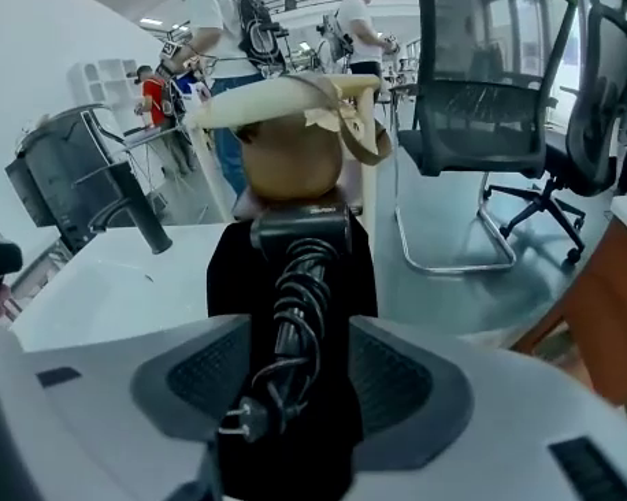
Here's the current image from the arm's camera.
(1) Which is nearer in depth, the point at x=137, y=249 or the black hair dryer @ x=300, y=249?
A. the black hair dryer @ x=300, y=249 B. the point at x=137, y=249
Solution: A
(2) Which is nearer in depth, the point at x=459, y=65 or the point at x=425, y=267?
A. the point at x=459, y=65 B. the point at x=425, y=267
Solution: A
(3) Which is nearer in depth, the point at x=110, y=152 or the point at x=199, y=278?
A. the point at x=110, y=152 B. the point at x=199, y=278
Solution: B
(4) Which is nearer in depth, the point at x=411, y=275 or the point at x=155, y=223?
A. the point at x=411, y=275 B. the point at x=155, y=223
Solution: B
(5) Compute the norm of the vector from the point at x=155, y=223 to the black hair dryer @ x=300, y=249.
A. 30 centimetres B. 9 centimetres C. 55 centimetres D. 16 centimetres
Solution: A
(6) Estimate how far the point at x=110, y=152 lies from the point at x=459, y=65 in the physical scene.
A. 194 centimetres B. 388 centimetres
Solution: A
